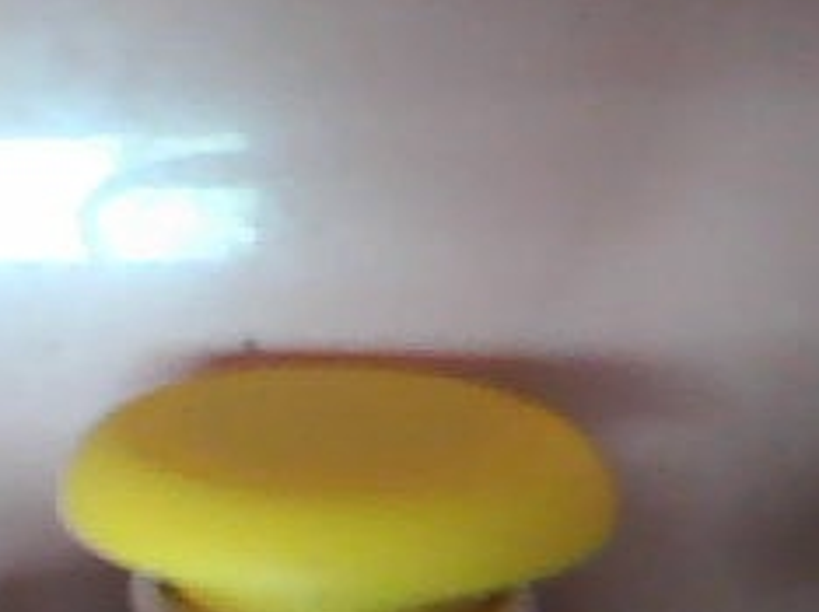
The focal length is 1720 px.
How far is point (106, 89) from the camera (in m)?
0.138
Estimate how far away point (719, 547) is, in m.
0.142
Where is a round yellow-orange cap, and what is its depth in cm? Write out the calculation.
Position in the image: (309, 498)
Edges: (64, 500), (614, 500)
Size in the image = 614 - 64 = 550 px
Physical size ~ 3.8 cm
Distance from the camera = focal length * physical size / size in the image = 1720 * 3.8 / 550 = 11.9 cm
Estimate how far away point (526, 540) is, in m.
0.113
